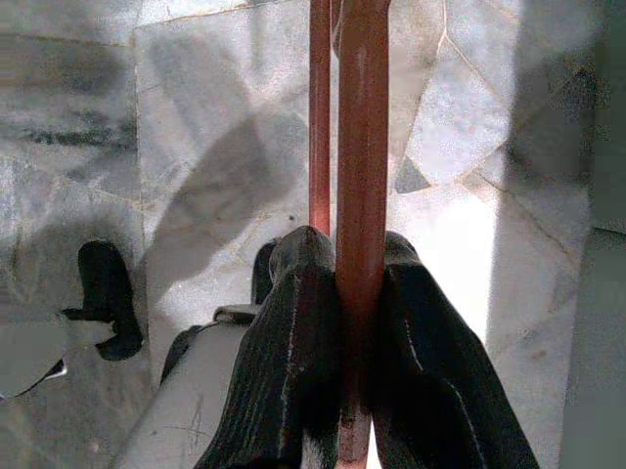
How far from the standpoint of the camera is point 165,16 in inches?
23.62

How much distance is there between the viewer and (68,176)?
0.623 m

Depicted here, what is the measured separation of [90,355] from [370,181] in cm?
72.3

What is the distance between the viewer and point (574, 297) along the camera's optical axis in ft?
2.137

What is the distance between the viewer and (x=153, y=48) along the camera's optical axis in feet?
1.985

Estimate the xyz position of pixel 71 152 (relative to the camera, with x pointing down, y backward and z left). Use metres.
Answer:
(-0.120, -0.619, 0.376)

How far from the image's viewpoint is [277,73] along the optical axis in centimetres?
60.9

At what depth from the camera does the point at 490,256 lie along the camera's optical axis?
65.0cm

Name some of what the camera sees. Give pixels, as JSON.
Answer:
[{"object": "hanger", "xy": [362, 146]}]

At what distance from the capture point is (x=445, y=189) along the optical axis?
639 mm

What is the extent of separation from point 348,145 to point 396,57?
60.8cm

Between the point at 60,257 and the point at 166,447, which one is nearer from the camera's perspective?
the point at 166,447

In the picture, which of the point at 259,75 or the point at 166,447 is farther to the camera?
the point at 259,75

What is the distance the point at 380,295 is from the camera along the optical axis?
72mm

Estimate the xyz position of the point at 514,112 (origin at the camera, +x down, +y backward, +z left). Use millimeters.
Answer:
(-184, -622, -317)

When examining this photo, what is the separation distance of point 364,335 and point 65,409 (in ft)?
2.531

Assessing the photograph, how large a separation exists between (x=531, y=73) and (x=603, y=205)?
226mm
